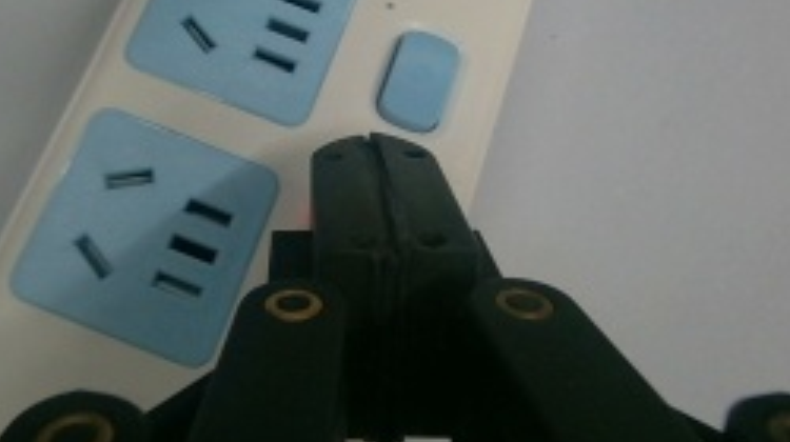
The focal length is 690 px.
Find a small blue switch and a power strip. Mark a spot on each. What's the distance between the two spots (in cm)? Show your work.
Small blue switch: at (428, 61), depth ≈ 12.6 cm
Power strip: at (320, 20), depth ≈ 12.6 cm
Gap across the image ≈ 2.1 cm
Depth gap = 12.6 − 12.6 = 0.0 cm
Total distance = √(gap across the image² + depth gap²) = √(2.1² + 0.0²) = 2.1 cm
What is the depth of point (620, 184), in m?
0.15
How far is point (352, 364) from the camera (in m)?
0.08
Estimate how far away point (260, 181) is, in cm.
11.7
